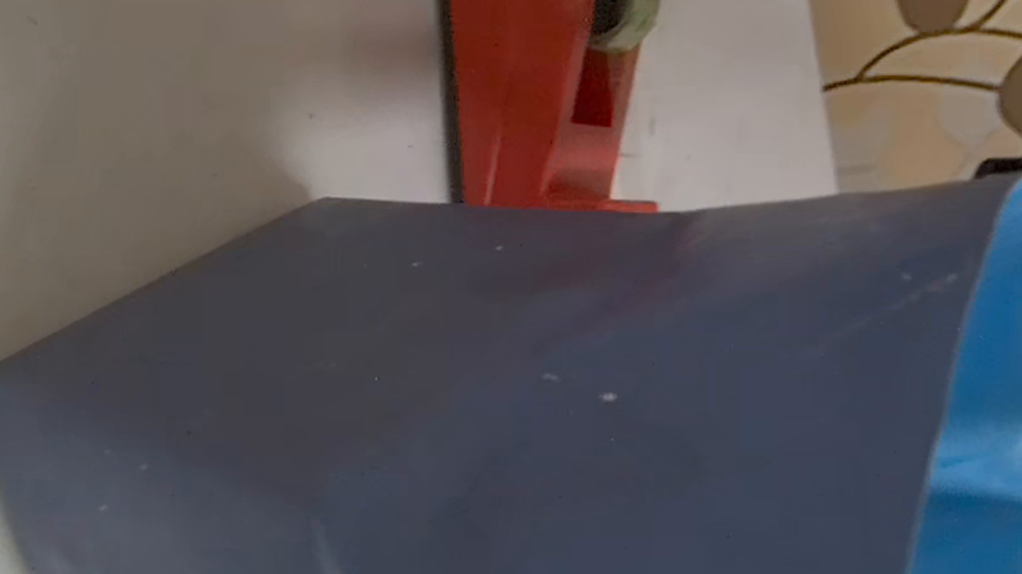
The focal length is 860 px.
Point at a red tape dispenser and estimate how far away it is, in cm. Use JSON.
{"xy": [522, 45], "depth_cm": 33.2}
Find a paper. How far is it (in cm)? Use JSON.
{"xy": [575, 469], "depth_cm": 11.9}
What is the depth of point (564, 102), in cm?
32.7
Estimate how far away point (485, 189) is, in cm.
34.3
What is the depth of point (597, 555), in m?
0.108
